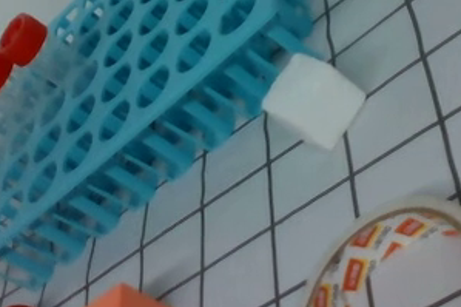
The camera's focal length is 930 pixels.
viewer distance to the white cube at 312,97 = 15.7 in
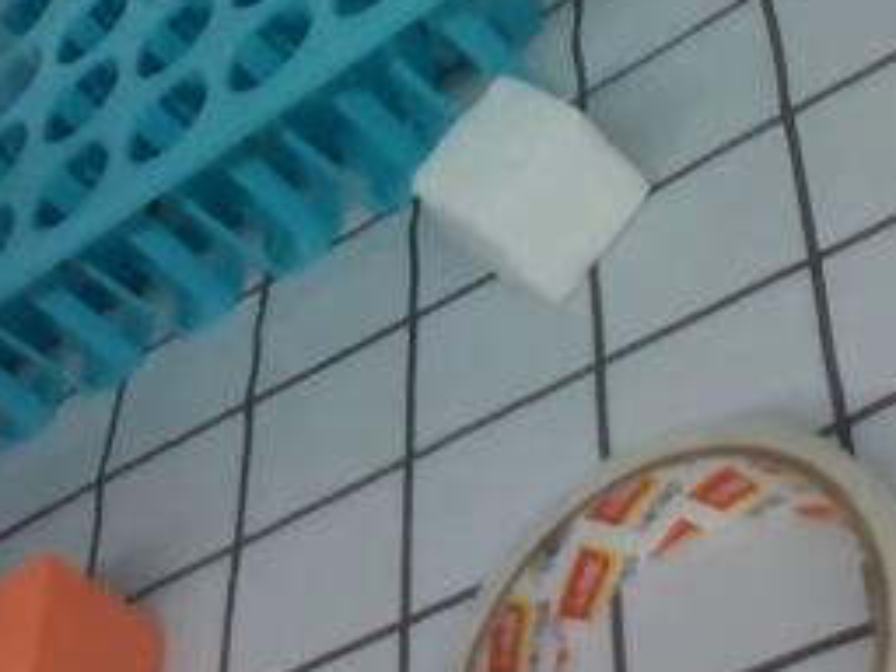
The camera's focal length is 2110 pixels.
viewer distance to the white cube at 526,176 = 15.8 in
